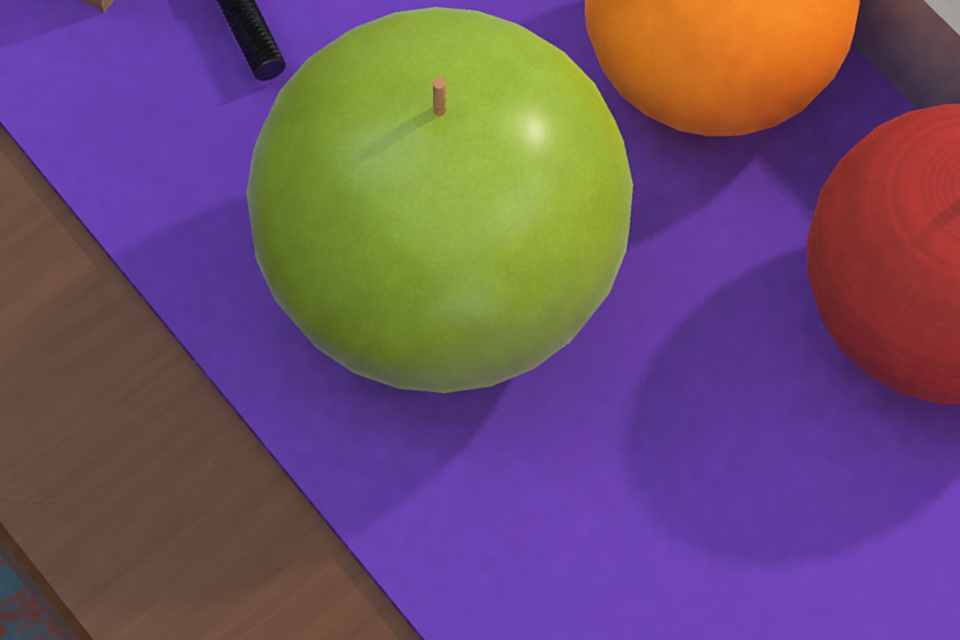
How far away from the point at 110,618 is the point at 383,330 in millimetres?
88

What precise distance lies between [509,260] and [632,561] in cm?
7.7

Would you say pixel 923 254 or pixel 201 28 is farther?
pixel 201 28

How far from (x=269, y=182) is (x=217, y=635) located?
95mm

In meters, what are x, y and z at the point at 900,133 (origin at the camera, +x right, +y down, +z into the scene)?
(0.085, -0.038, 0.509)

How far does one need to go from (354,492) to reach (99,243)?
8.3 cm

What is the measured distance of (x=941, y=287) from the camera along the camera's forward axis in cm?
49.3

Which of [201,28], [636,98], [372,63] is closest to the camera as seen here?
[372,63]

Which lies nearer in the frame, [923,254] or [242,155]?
[923,254]

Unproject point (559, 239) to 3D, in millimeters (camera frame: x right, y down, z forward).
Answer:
(15, -16, 487)

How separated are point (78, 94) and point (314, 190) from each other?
105 millimetres

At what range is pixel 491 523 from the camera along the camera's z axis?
0.525 meters

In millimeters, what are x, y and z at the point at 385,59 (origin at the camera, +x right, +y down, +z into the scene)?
(-19, -51, 492)

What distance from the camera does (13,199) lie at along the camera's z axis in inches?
22.07

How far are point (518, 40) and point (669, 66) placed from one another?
0.141 ft

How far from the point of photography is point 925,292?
494 mm

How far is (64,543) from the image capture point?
1.724ft

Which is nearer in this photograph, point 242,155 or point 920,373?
point 920,373

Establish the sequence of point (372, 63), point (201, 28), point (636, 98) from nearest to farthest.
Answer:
point (372, 63) → point (636, 98) → point (201, 28)

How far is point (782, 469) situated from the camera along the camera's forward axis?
0.531m

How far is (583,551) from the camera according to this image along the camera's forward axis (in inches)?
20.58

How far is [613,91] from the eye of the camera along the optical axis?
0.571 meters

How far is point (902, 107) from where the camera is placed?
57.0 centimetres
